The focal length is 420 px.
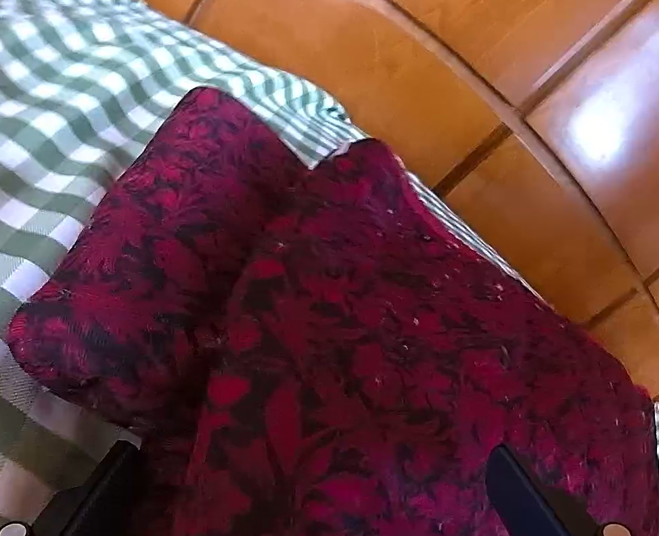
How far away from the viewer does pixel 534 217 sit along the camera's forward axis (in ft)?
1.729

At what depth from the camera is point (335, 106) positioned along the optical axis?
1.417 ft

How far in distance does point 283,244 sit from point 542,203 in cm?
49.9

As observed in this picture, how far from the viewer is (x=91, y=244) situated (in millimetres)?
101

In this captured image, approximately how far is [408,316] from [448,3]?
1.385 ft

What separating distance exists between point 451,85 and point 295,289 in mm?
428

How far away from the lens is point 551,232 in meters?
0.538

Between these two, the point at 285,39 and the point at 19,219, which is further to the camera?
the point at 285,39

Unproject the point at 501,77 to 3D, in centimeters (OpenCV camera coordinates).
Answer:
(19.8, -23.0, 43.0)

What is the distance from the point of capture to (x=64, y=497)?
0.221 ft

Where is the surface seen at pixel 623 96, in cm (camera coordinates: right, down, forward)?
(37.0, -23.5, 40.6)

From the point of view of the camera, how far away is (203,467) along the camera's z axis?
7.5cm

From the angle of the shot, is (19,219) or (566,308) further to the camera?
(566,308)

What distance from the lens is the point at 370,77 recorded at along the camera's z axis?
0.455 m

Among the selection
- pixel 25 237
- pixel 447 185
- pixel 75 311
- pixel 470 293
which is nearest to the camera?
pixel 75 311

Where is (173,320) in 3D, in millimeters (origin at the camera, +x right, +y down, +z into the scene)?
(-39, 12, 99)

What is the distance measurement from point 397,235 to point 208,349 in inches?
3.55

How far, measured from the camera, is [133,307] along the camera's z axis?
94 mm

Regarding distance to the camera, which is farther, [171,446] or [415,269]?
[415,269]

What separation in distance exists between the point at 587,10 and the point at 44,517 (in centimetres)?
59.1

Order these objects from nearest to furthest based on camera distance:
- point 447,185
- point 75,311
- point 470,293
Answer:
point 75,311
point 470,293
point 447,185

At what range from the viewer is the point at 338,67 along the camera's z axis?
453mm

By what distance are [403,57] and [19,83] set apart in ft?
1.290
